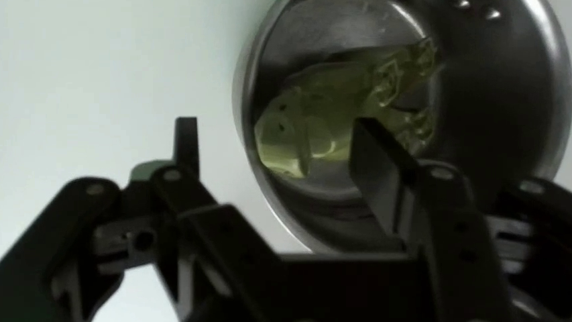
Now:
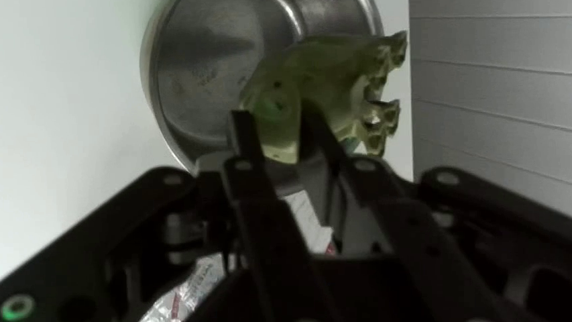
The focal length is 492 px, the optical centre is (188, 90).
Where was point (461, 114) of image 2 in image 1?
out of view
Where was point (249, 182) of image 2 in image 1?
on the gripper
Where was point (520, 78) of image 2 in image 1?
out of view
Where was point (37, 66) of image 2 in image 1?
[144, 106]
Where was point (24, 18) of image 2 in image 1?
[129, 52]
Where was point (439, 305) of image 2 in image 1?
on the gripper
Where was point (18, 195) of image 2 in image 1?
hidden
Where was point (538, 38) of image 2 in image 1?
out of view
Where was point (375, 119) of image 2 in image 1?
moved
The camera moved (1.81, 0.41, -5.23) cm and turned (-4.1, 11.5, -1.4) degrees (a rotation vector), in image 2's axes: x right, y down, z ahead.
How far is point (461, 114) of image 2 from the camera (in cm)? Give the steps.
Same point in image 1: out of view, so can't triangulate
Estimated depth ≈ 79.2 cm
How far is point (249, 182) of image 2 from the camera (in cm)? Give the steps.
Same point in image 1: it moves with the camera, so can't triangulate
Estimated depth ≈ 12.1 cm
